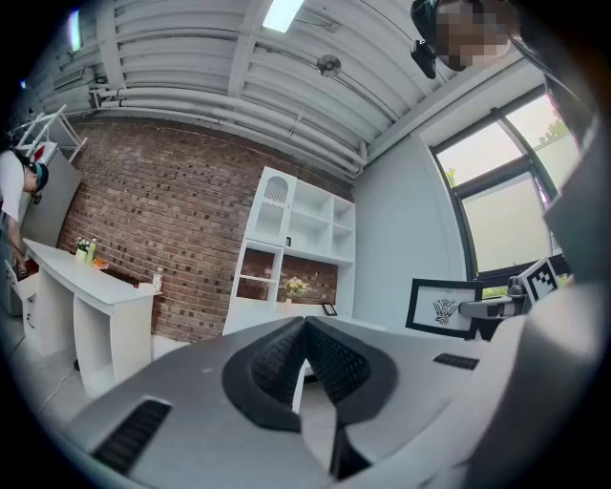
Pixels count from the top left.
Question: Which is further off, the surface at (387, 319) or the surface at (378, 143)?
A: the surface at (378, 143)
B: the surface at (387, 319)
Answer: A

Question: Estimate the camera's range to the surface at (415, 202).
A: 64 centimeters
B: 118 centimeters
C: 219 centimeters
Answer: B

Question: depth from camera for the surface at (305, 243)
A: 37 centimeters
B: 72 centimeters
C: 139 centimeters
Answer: C

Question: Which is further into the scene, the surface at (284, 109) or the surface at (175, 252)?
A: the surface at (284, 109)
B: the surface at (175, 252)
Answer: A

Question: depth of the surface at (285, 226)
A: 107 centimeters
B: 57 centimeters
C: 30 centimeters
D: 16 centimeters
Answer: A

